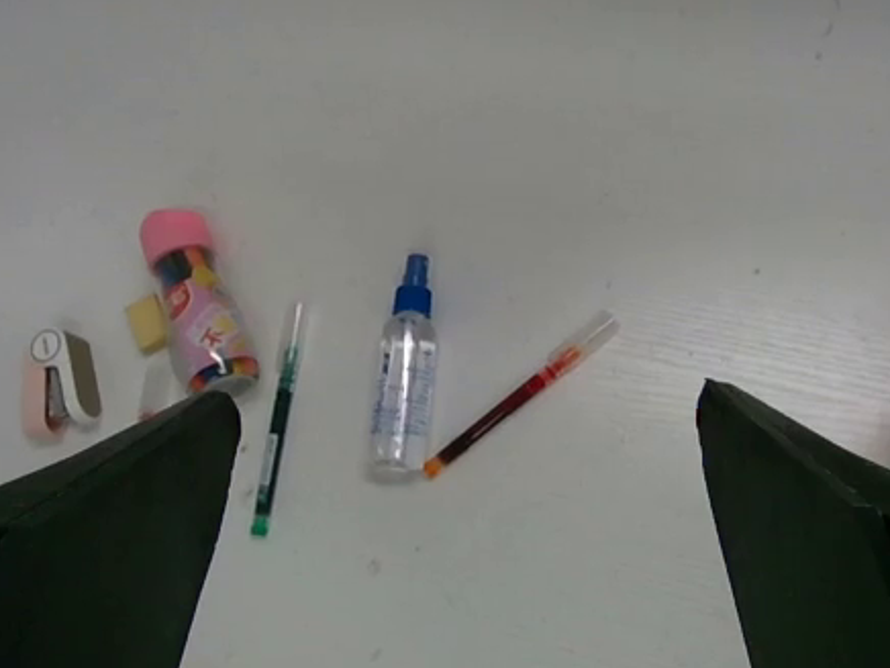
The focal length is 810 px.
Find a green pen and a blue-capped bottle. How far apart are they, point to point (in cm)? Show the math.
Green pen: at (292, 334), depth ≈ 50.3 cm
Blue-capped bottle: at (405, 380), depth ≈ 46.7 cm
Difference in the image plane ≈ 7.8 cm
Depth difference = 50.3 − 46.7 = 3.6 cm
Straight-line distance = √(difference in the image plane² + depth difference²) = √(7.8² + 3.6²) = 8.6 cm
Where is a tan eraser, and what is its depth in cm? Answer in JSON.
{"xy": [147, 319], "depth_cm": 50.9}
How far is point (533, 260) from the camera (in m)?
0.50
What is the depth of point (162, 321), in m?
0.51
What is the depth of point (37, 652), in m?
0.09
